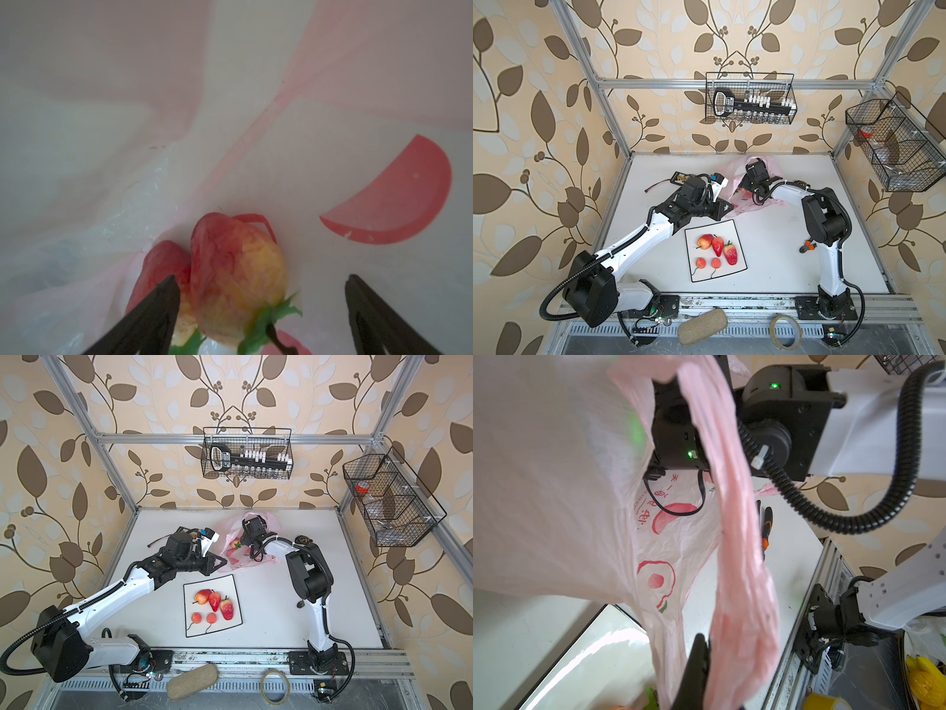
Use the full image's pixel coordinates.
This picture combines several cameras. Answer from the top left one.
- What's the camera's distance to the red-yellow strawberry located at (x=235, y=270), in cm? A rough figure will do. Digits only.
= 10
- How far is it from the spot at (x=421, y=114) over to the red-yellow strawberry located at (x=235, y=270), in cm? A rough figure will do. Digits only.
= 13
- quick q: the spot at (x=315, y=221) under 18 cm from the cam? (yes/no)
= Yes.
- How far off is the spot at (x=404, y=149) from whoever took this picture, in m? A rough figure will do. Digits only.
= 0.10
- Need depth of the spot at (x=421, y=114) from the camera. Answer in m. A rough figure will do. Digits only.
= 0.10
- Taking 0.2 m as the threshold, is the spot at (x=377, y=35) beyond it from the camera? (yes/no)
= No.
